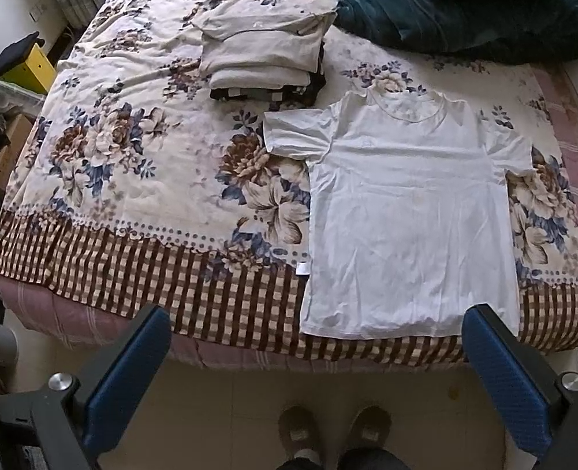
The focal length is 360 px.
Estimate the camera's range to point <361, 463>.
82.2 cm
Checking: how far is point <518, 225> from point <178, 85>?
103.4 cm
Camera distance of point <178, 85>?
98.4 cm
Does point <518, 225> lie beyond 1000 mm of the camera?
Nope
